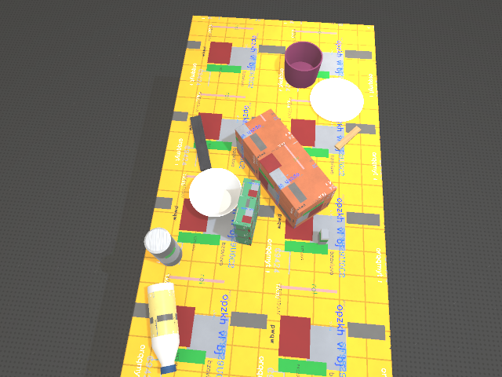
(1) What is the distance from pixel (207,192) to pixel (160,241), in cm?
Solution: 21.6
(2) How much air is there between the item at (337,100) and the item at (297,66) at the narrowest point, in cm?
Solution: 1.1
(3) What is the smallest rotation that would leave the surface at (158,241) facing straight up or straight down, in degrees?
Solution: 0
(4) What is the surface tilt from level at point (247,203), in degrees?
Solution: 0
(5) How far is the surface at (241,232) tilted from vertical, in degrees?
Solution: 0
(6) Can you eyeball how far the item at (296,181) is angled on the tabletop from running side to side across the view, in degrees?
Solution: 56
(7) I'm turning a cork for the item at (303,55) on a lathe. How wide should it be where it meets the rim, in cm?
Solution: 9.3
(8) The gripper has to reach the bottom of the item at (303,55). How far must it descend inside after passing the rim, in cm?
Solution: 6.9
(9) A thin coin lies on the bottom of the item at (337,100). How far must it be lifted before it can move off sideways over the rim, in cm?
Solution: 0.9
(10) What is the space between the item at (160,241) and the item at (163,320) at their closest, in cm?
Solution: 4.3
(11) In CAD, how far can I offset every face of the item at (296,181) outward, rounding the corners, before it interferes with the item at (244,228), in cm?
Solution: 3.3
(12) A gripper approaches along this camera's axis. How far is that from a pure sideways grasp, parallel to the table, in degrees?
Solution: 67
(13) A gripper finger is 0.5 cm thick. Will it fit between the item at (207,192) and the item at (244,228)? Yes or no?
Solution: yes
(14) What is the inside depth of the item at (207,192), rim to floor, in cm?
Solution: 5.3
